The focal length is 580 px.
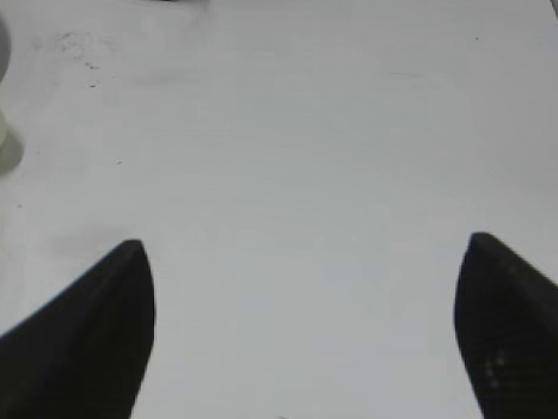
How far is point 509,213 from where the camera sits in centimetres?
39.6

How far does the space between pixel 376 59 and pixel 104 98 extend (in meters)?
0.218

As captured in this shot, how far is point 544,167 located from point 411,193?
106 mm

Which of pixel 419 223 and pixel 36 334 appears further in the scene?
pixel 419 223

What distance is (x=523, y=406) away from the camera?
0.094 meters

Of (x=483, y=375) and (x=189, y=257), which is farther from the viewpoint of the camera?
(x=189, y=257)

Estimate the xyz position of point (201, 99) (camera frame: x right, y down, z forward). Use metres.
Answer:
(-0.059, -0.084, 0.447)

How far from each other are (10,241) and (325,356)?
20.6 cm

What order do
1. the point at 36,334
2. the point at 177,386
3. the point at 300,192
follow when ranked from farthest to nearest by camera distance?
the point at 300,192 → the point at 177,386 → the point at 36,334

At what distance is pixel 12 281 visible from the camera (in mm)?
365

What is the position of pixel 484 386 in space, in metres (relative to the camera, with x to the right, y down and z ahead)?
(0.038, 0.033, 0.110)

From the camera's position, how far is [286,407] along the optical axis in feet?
1.069

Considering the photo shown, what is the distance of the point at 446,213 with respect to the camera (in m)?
0.393

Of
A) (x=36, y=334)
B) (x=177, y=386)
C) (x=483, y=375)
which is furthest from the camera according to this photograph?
(x=177, y=386)

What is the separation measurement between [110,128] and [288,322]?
19.5cm

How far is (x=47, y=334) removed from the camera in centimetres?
8.7

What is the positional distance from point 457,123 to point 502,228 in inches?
3.71

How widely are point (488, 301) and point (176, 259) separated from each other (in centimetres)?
28.7

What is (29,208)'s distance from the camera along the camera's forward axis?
393mm

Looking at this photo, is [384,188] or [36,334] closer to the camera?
[36,334]

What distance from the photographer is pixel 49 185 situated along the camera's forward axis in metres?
0.402

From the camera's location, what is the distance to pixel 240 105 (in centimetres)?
44.4

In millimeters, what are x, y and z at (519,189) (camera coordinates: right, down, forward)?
(170, -14, 408)
